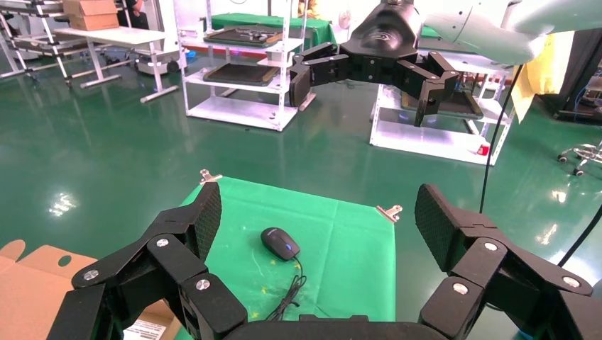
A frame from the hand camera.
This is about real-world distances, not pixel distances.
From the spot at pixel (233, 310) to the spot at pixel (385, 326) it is 37 millimeters.
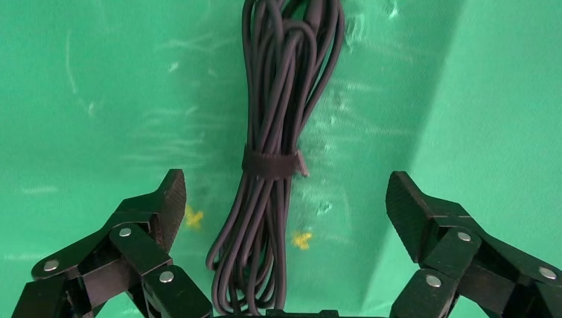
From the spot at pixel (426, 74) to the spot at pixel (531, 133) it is 70 millimeters.
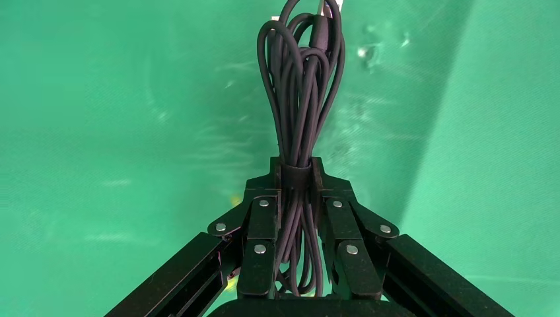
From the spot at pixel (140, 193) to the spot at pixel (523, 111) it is 264 millimeters.
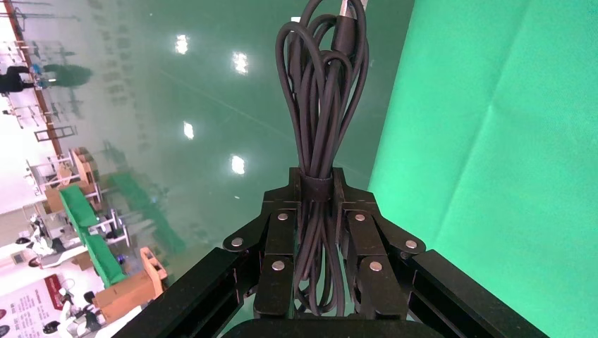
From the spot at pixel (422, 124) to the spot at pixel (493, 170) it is 87 millimeters.
